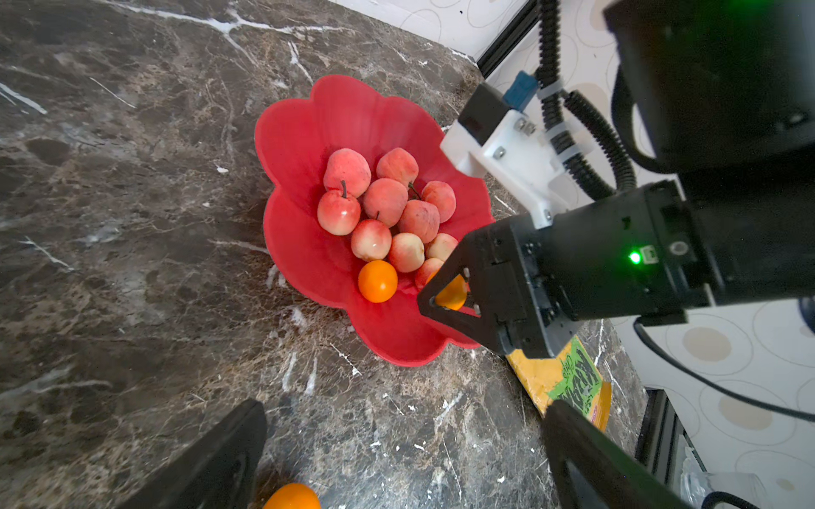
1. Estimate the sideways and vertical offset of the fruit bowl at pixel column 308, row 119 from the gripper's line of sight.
left 3.0 in / up 2.9 in
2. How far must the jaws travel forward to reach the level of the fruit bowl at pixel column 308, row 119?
7.6 in
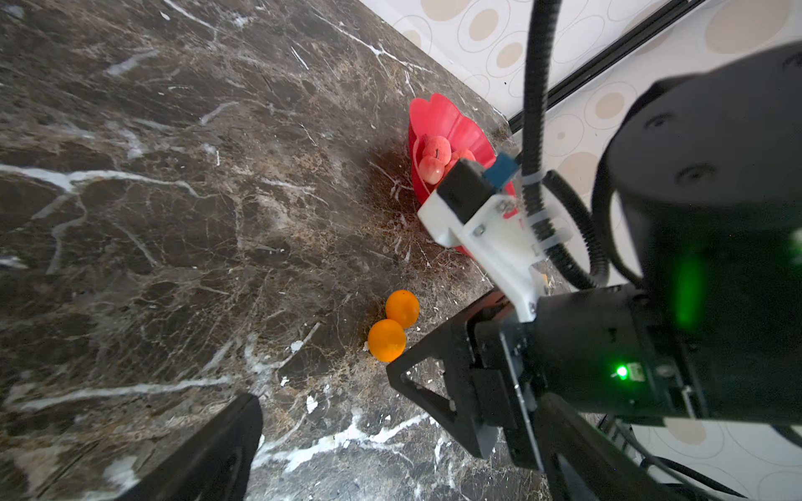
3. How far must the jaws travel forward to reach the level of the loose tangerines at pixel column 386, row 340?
4.4 in
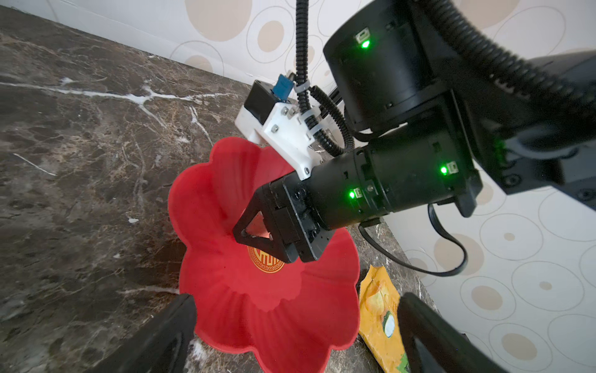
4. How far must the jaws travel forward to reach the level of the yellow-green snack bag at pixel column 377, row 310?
5.8 in
